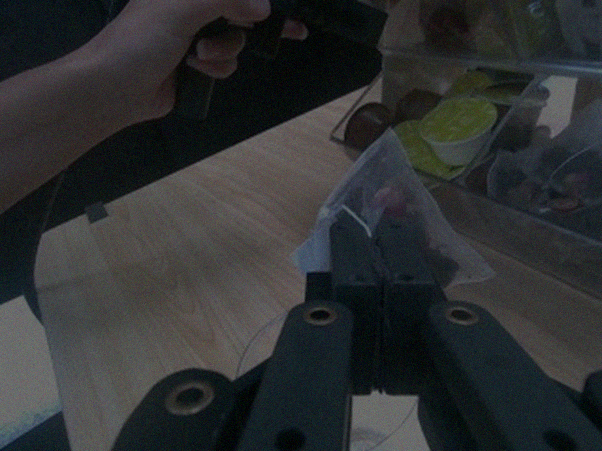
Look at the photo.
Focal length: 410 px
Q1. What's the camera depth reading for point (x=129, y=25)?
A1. 239 mm

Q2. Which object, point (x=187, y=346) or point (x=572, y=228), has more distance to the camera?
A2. point (x=187, y=346)

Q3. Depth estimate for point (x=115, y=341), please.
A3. 317 mm

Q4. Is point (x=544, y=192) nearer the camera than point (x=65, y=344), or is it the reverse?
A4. point (x=544, y=192)

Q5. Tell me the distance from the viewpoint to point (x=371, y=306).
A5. 78 mm

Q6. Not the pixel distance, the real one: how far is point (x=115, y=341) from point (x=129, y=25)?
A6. 220 mm

